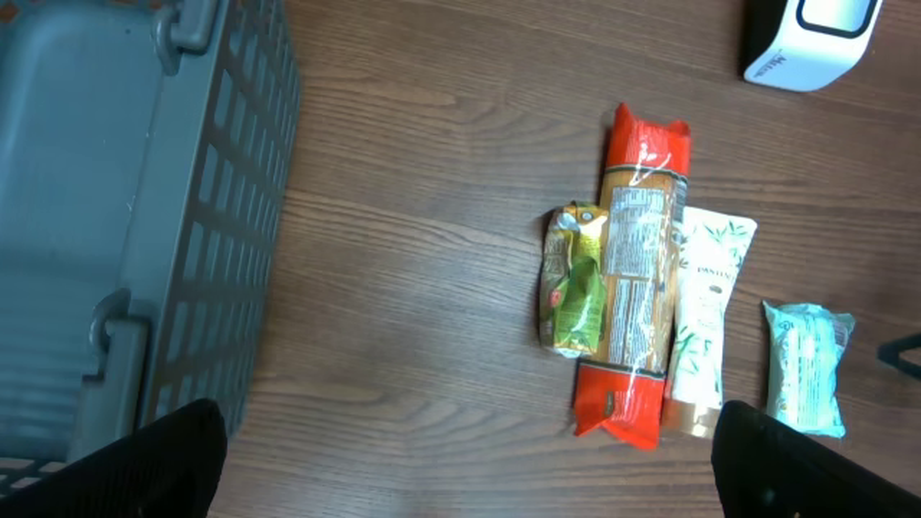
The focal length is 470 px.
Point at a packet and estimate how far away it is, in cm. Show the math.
Position in the image: (573, 292)
Edges: (571, 357), (574, 203)
Span in the image = √((574 − 571)² + (357 − 203)²) = 154 px
True span ≈ 12.8 cm
Distance = focal length × true span ÷ span in the image = 470 × 12.8 ÷ 154 = 39.1 cm
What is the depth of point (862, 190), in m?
0.488
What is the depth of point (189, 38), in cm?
16.0
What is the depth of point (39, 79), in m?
0.390
